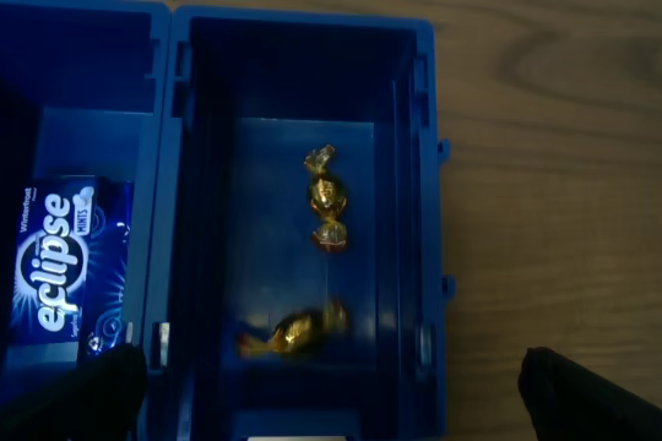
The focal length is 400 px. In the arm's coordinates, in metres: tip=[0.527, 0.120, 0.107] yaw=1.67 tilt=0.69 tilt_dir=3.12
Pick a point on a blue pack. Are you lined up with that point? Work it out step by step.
Blue pack: at (60, 276)
Going straight down, the gripper lands at: (318, 323)
Gap right in the image ≈ -0.119 m
Gap up in the image ≈ 0.018 m
Image right, in the arm's axes = (cos(yaw), sin(yaw)) = (cos(1.67), sin(1.67)) = (-0.099, 0.995)
Image up, in the arm's axes = (-sin(yaw), cos(yaw)) = (-0.995, -0.099)
Move = gap right · image right + gap up · image up = -0.119 · (-0.099, 0.995) + 0.018 · (-0.995, -0.099) = (-0.006, -0.120) m
Goal = tip + move = (0.527, 0.120) + (-0.006, -0.120) = (0.521, 0.000) m
Length of the move = √((-0.006)² + (-0.120)²) = 0.120 m
Lined up (within 0.02 m)? 0.120 ≥ 0.02, so no
